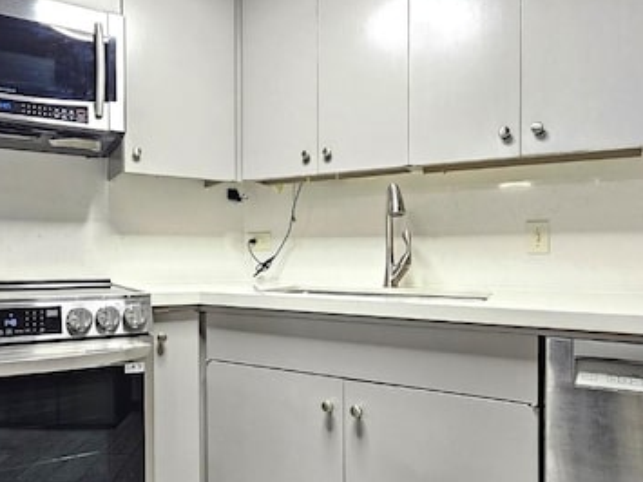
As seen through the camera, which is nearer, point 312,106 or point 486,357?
point 486,357

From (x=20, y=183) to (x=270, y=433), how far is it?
1316 millimetres

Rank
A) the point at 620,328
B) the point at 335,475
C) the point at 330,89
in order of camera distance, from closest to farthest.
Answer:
the point at 620,328 → the point at 335,475 → the point at 330,89

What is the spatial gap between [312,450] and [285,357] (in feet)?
0.93

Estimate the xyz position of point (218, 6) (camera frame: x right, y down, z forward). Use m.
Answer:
(-0.42, -0.95, 2.52)

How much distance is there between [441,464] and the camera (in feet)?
5.27

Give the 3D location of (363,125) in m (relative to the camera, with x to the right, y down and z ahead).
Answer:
(0.14, -0.40, 2.21)

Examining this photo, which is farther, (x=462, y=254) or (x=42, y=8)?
(x=462, y=254)

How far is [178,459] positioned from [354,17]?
1646 millimetres

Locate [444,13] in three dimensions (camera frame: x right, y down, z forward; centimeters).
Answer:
(38, -72, 204)

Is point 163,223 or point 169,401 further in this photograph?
point 163,223

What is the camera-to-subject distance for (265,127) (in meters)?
2.48

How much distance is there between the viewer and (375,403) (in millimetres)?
1714

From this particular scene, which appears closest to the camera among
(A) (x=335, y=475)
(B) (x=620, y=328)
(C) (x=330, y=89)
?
(B) (x=620, y=328)

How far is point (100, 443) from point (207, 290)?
0.59 meters

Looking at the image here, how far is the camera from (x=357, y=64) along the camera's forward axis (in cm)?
223

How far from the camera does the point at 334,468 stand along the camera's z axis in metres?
1.78

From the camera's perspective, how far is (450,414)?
1600mm

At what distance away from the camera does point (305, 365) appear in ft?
6.08

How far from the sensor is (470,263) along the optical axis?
2.28 metres

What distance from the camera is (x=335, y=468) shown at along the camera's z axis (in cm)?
178

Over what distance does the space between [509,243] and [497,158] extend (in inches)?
14.8

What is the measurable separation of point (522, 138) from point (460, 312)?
2.07ft
